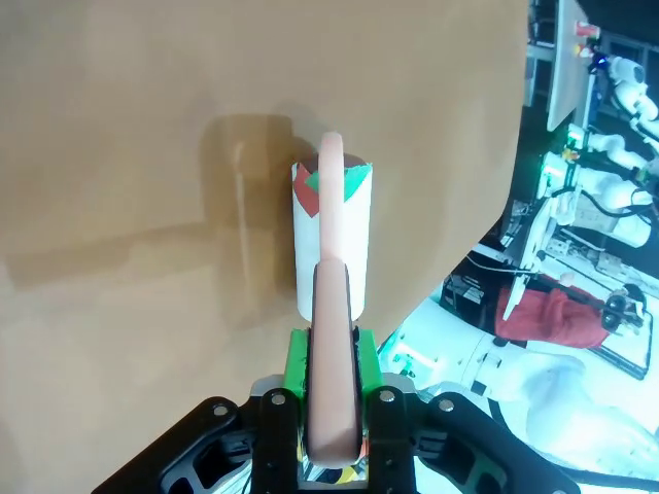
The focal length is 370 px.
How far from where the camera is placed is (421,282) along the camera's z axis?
0.44 meters

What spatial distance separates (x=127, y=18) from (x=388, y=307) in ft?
1.15

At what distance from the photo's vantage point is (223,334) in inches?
8.76

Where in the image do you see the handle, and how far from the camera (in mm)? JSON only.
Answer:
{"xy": [332, 351], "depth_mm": 138}

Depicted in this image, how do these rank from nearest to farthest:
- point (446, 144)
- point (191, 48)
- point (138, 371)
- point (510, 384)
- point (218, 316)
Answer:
point (191, 48), point (138, 371), point (218, 316), point (446, 144), point (510, 384)

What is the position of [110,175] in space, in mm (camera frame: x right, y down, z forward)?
(-92, -33, 137)

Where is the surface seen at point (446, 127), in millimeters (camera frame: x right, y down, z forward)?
(119, -128, 352)

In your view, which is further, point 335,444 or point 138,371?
point 138,371

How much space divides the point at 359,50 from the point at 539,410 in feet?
1.94

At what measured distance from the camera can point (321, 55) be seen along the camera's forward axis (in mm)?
199

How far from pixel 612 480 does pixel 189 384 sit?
2.157 ft

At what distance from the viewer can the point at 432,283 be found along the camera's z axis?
476mm

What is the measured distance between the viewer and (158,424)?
20.1cm

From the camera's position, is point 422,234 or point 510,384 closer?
point 422,234

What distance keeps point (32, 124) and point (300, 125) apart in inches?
5.71

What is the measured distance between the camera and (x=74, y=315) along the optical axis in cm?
14.2

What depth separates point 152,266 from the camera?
169 millimetres

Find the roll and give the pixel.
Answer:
(310, 248)

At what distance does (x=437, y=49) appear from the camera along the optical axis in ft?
0.96
